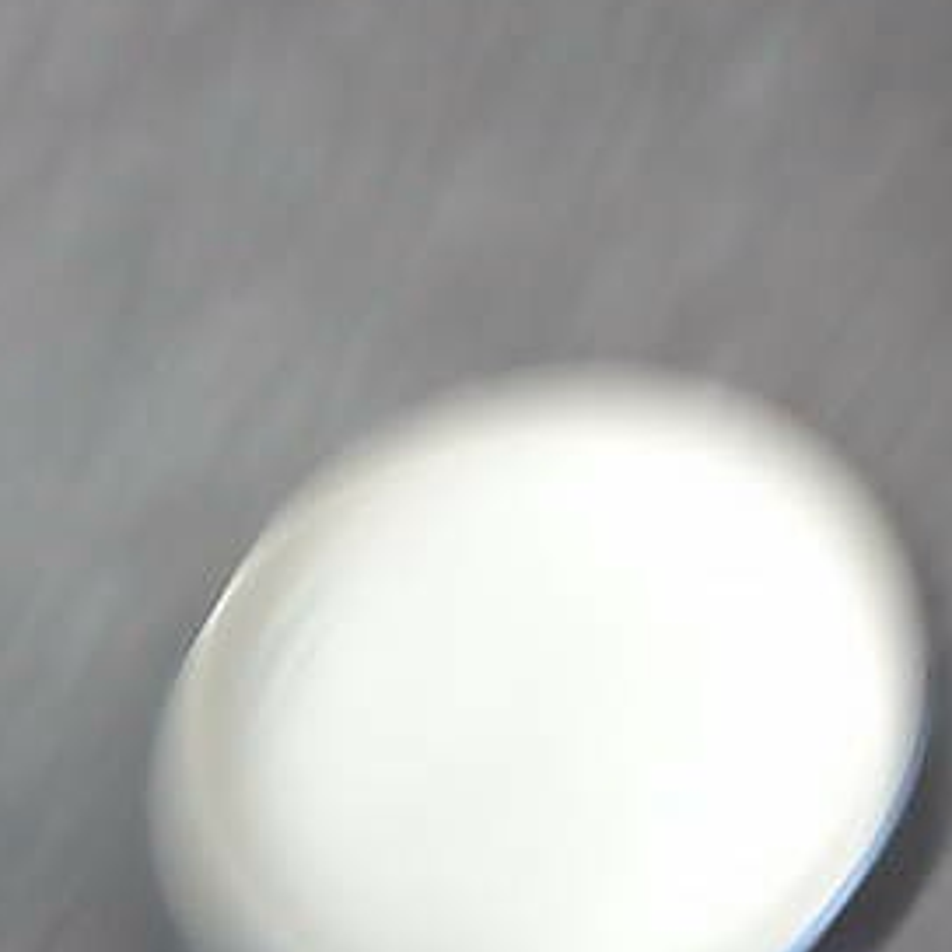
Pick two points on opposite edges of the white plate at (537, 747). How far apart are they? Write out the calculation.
True span ≈ 24.2 cm
Edge pixels: (179, 925), (892, 536)
Apparent span = √((892 - 179)² + (925 - 536)²) = 812 px
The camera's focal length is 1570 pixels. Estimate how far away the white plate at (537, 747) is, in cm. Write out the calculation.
Distance from the camera = focal length × true span / apparent span = 1570 × 24.2 / 812 = 46.8 cm
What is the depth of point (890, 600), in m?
0.443
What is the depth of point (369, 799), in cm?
44.6
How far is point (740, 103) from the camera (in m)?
0.641
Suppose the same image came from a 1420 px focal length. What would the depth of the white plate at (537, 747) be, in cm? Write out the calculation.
Distance from the camera = focal length × true span / apparent span = 1420 × 24.2 / 812 = 42.3 cm
